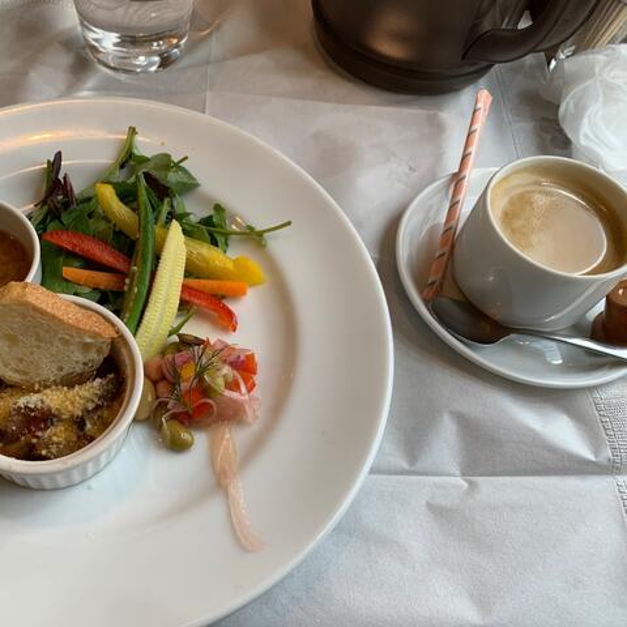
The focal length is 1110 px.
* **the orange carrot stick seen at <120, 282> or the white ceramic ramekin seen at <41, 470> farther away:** orange carrot stick
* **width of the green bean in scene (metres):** 0.010
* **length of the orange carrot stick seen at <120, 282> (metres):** 0.087
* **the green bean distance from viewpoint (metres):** 0.517
